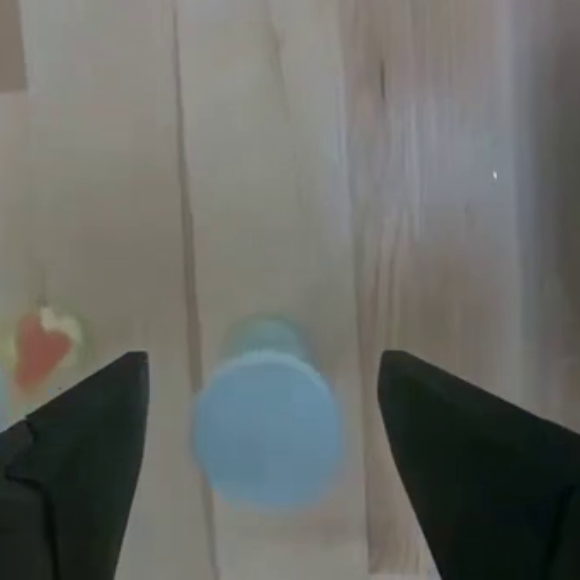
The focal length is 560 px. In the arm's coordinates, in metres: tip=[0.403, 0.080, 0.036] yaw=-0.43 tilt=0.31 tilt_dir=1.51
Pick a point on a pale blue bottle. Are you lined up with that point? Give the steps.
Pale blue bottle: at (266, 431)
Spot straight below the gripper: (266, 373)
Gap right in the picture ≈ 0.001 m
Gap up in the picture ≈ -0.006 m
Picture right, in the arm's axes = (cos(yaw), sin(yaw)) = (cos(-0.43), sin(-0.43)) = (0.909, -0.417)
Picture up, in the arm's axes = (-sin(yaw), cos(yaw)) = (0.417, 0.909)
Move = gap right × picture right + gap up × picture up = 0.001 × (0.909, -0.417) + (-0.006) × (0.417, 0.909) = (-0.002, -0.006) m
Target = tip + move = (0.403, 0.080) + (-0.002, -0.006) = (0.401, 0.074) m
Length of the move = √((-0.002)² + (-0.006)²) = 0.006 m
Lined up (within 0.02 m)? 0.006 < 0.02, so yes
